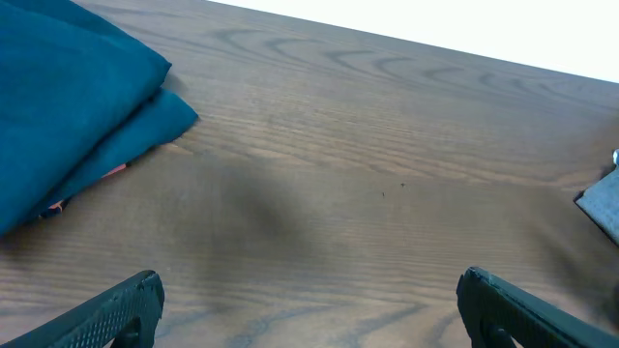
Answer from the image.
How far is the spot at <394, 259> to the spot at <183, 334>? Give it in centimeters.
24.5 centimeters
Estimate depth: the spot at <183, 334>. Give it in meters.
0.294 meters
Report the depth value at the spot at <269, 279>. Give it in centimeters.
33.9 centimeters
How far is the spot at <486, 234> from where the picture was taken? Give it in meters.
0.439 meters
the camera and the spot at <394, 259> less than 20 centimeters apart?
no
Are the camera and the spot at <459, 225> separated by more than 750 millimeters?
no
